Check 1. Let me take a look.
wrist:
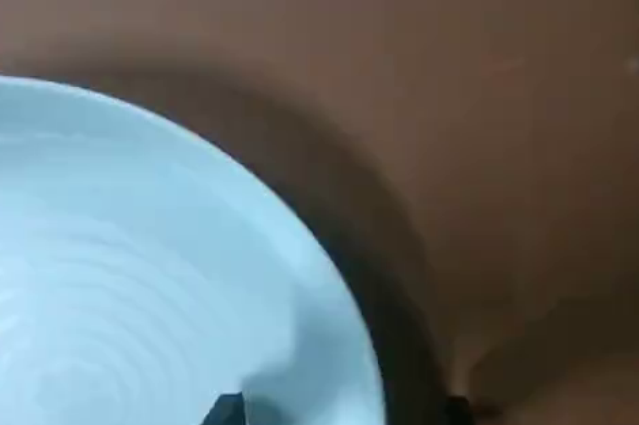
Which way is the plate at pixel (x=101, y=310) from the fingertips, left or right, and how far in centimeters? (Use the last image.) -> 6.7 centimeters to the left
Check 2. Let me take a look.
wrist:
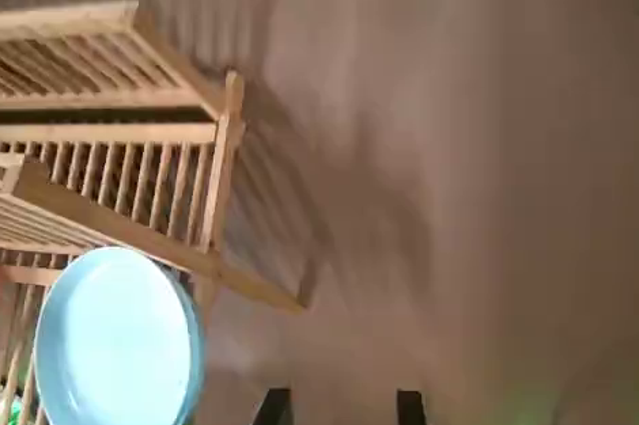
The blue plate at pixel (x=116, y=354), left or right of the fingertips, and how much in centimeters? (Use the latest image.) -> 23.4 centimeters to the left
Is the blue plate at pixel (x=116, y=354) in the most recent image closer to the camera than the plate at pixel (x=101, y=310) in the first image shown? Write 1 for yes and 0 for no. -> 0
